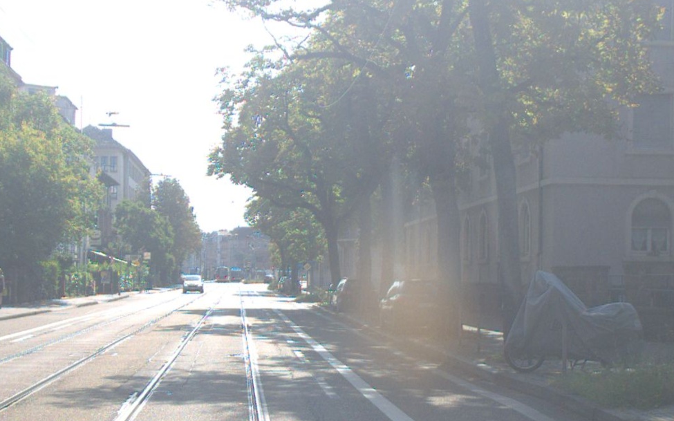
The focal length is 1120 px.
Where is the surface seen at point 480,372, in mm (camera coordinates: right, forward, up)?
(2438, 19023, -2628)

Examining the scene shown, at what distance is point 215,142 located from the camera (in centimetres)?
5621

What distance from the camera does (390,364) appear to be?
65.8 feet

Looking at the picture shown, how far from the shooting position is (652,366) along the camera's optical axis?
44.2 feet

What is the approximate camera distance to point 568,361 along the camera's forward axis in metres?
16.5

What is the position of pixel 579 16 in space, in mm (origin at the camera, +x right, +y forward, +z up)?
(4927, 23229, 3757)

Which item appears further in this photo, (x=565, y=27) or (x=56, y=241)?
(x=56, y=241)

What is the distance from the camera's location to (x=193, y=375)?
55.2 ft

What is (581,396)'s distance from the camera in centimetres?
1342

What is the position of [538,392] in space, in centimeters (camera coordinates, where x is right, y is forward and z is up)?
(274, 1527, -236)

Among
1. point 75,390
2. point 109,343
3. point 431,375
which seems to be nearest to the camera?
point 75,390

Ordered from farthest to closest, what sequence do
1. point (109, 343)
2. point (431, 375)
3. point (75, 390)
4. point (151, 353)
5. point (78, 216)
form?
point (78, 216)
point (109, 343)
point (151, 353)
point (431, 375)
point (75, 390)

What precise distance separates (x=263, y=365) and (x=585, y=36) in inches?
397

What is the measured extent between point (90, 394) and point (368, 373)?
5.24 m

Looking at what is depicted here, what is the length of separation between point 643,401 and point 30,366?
10.4 meters

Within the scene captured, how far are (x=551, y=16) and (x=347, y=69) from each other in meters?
9.77

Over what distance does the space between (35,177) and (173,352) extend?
38.8m

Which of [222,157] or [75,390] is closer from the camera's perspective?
[75,390]

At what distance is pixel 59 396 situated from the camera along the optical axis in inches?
545

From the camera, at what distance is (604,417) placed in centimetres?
1274

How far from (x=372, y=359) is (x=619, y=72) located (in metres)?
7.51

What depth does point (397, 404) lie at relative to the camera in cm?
1342

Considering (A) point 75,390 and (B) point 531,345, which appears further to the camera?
(B) point 531,345
